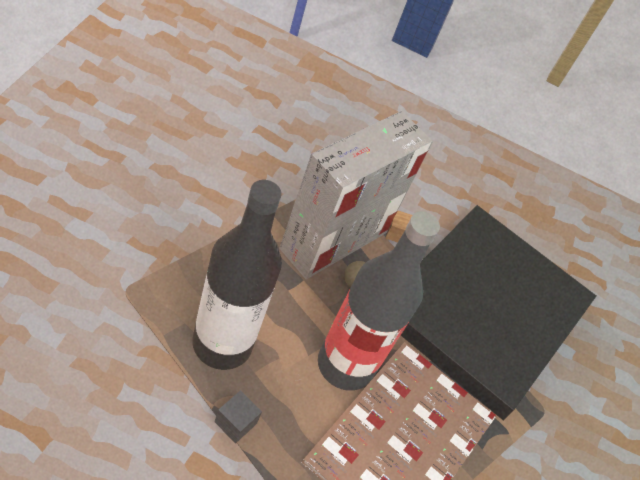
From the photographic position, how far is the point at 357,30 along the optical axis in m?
2.591

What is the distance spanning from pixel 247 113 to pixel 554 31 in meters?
1.933

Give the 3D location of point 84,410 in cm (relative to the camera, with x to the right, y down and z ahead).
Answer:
(-26.7, 19.4, 91.5)

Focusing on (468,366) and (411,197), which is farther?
(411,197)

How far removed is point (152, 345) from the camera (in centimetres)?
98.1

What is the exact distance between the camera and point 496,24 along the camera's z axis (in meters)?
2.788

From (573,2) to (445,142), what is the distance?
1962mm

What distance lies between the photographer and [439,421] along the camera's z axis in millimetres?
996

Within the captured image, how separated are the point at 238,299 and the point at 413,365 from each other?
0.293m

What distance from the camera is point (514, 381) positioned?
103.0 cm

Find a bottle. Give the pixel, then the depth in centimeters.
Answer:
(239, 283), 83.1 centimeters

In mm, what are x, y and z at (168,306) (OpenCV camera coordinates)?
(-191, 84, 1015)

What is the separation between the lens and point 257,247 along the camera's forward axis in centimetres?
81.1

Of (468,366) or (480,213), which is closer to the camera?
(468,366)

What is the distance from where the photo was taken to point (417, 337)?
104.8cm

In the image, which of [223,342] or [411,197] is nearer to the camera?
[223,342]

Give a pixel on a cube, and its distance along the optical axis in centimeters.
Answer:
[237, 416], 91.2 centimeters

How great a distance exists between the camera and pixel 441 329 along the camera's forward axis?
1.050 meters

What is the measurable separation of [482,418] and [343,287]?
24.9 cm
